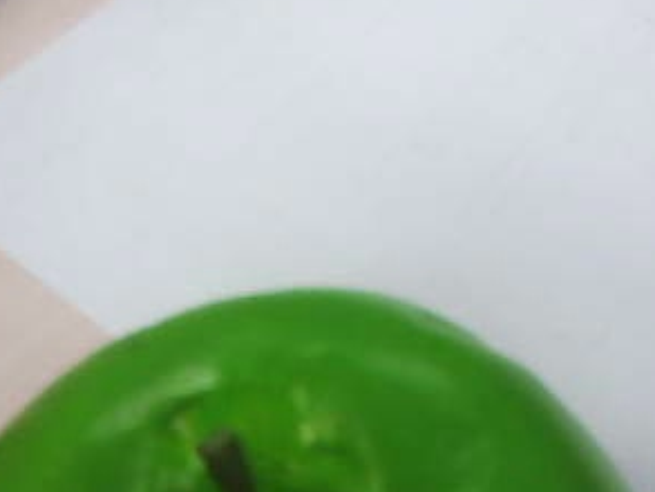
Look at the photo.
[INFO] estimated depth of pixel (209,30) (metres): 0.226
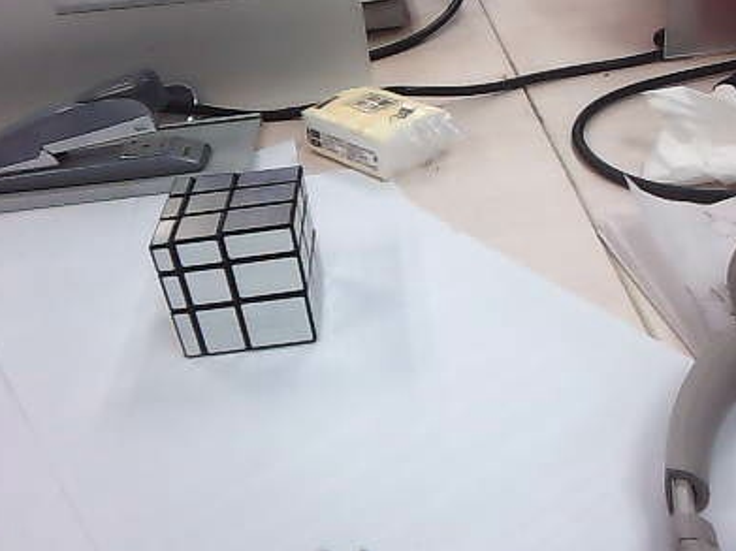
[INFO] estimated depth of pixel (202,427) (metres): 0.337
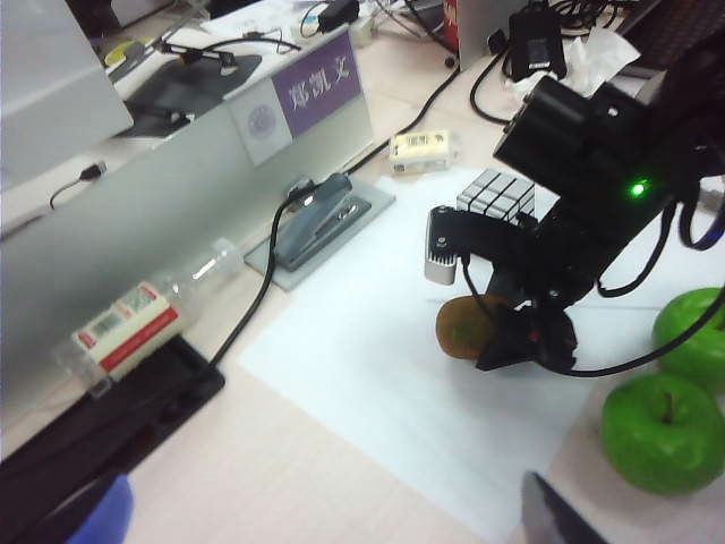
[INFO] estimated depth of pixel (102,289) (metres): 0.531
